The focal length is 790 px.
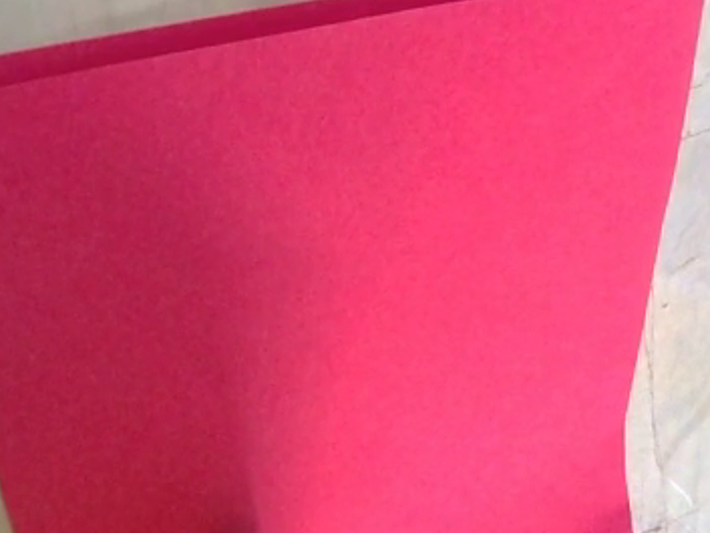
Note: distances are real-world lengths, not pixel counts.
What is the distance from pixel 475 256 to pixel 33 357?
5.3cm

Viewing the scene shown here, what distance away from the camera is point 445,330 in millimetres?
97

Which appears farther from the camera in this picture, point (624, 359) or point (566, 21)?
point (624, 359)

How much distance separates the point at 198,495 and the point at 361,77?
1.80 inches

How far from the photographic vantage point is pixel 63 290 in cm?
6.5

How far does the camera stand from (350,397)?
9.1 centimetres

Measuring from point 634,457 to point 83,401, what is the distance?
10.6cm

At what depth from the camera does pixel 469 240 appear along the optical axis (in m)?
0.094

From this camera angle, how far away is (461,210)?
0.301 feet

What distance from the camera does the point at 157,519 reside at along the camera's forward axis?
79mm

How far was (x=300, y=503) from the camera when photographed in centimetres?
9.1

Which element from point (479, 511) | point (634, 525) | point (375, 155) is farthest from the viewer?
point (634, 525)

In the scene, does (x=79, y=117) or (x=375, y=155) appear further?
(x=375, y=155)

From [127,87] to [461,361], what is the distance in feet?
0.183

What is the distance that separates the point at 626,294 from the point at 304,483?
0.185ft

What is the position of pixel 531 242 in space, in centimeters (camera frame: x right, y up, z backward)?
(2.1, 0.3, -10.1)

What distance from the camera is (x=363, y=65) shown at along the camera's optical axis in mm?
77

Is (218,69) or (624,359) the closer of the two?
(218,69)

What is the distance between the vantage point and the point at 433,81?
0.083m

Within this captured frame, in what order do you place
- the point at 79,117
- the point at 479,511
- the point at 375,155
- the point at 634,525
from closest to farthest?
the point at 79,117
the point at 375,155
the point at 479,511
the point at 634,525

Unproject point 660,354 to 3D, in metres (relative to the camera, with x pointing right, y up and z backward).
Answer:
(0.049, -0.015, -0.137)

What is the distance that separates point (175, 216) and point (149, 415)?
20mm

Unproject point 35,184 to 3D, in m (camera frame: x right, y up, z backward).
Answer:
(-0.025, 0.007, -0.060)
